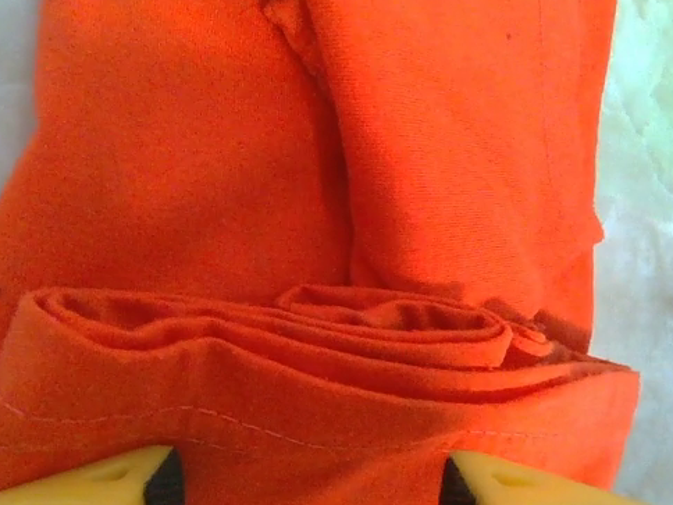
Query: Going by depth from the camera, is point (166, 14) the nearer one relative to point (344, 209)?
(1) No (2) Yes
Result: 2
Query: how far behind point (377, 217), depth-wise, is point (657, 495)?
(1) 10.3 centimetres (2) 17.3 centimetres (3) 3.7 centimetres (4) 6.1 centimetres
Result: 1
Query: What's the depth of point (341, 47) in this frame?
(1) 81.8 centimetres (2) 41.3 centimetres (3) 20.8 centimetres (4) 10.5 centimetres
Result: 4
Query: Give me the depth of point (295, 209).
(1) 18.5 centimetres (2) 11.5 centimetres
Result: 2
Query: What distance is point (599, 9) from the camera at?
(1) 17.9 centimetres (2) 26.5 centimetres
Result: 1
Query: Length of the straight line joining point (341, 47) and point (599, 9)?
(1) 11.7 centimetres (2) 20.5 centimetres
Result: 1
